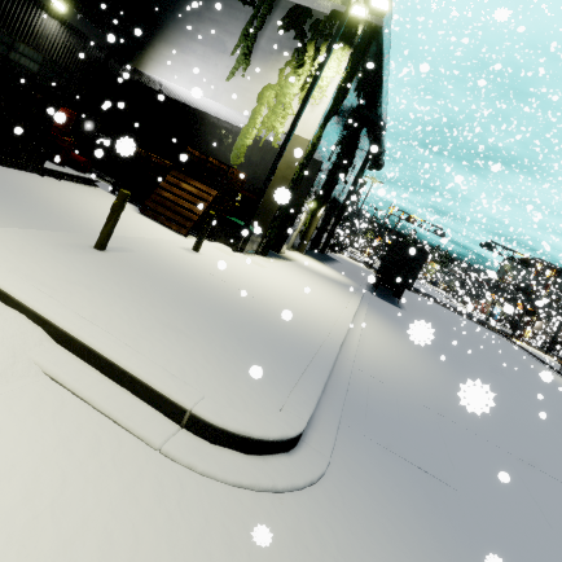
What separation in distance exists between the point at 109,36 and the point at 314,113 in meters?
8.51

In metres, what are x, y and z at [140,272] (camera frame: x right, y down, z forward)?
(-2.50, -0.19, 7.42)

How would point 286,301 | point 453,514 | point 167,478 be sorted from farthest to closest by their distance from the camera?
point 286,301 → point 453,514 → point 167,478

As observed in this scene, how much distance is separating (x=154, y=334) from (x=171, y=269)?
11.1 feet

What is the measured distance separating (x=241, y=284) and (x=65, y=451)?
23.2ft

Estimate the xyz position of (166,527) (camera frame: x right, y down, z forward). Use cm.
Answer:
(-81, 171, 316)

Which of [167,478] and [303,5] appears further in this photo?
[303,5]

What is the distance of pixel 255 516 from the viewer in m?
3.69

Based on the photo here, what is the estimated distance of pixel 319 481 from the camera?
4.60 m

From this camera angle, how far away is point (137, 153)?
50.5 ft

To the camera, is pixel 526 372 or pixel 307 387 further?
pixel 526 372

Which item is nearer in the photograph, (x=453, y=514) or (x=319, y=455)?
(x=319, y=455)

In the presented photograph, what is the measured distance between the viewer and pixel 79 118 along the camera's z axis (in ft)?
58.2

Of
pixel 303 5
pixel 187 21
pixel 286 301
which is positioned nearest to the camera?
pixel 286 301

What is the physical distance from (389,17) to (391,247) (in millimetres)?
13078

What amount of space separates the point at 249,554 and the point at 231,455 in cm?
95

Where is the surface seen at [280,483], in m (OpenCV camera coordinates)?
(-0.01, 1.84, 4.11)

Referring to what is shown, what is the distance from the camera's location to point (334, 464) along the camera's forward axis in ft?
16.6

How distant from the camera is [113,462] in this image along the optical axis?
347 centimetres

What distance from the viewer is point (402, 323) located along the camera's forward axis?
19.2 m

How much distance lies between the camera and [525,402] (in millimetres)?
14678

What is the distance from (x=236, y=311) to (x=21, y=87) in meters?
10.3

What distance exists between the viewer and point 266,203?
16031mm
